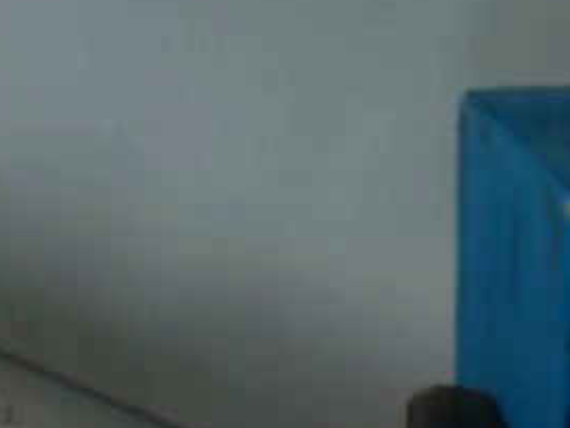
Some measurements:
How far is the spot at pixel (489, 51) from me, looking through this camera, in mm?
248 mm from the camera.

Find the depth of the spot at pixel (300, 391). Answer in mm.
I'd estimate 246 mm.

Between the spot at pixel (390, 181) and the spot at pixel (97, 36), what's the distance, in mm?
roughly 69 mm

